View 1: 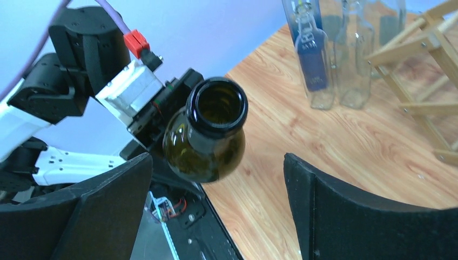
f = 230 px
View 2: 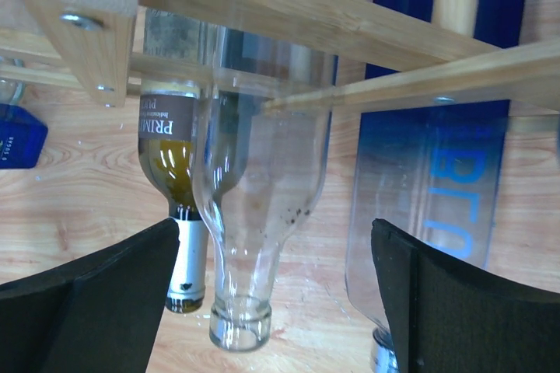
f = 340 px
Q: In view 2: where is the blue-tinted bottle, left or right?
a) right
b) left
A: b
